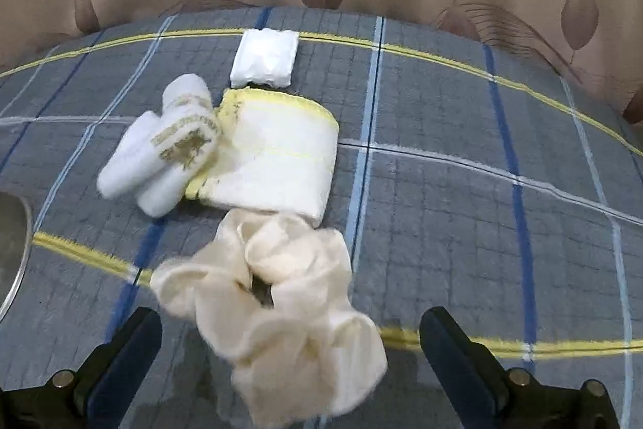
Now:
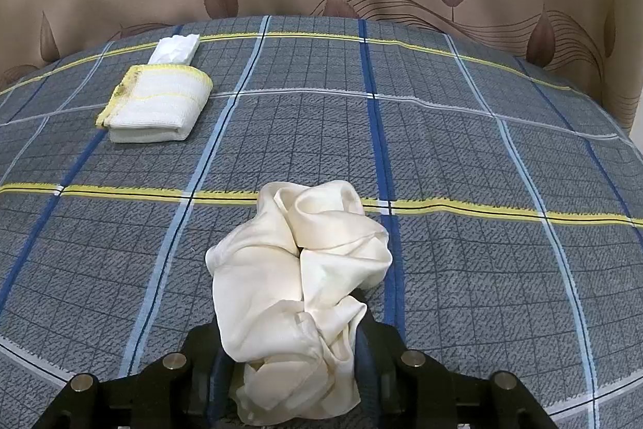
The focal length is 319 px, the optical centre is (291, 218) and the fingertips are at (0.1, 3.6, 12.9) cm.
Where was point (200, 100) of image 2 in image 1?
[329, 160]
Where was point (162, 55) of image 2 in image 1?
[254, 57]
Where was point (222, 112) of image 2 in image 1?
[354, 180]
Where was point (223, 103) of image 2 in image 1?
[351, 161]
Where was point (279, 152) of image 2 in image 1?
[436, 270]
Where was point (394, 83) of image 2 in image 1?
[528, 154]
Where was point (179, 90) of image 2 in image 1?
[305, 146]
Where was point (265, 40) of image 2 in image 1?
[382, 54]
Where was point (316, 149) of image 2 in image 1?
[473, 269]
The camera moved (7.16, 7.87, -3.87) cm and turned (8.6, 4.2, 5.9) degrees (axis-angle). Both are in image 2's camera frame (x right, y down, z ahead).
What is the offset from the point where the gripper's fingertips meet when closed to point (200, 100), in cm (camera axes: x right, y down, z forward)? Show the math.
Match in image 1: (329, 160)
Lens distortion: too large to triangulate
Depth ≈ 21.0 cm
Right of the camera ≈ -6.5 cm
Down from the camera ≈ -8.4 cm
Offset = (right, down, depth) - fingertips = (-6.5, -8.4, 21.0) - (0.1, 3.6, 12.9) = (-6.6, -12.0, 8.1) cm
Between the fingers? no
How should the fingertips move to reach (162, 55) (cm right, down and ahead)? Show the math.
Match in image 1: (254, 57)
Lens distortion: too large to triangulate
Depth ≈ 26.3 cm
Right of the camera ≈ -12.6 cm
Down from the camera ≈ -15.9 cm
Offset = (right, down, depth) - fingertips = (-12.6, -15.9, 26.3) - (0.1, 3.6, 12.9) = (-12.7, -19.5, 13.4) cm
Between the fingers? no
